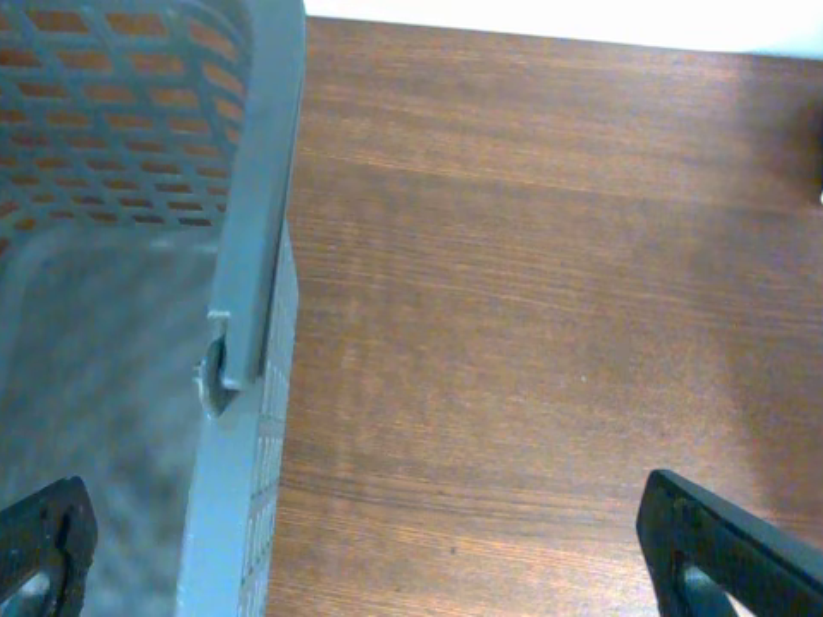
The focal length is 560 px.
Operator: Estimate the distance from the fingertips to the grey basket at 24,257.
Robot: 0.427 m.
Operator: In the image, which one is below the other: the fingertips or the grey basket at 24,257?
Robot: The fingertips.
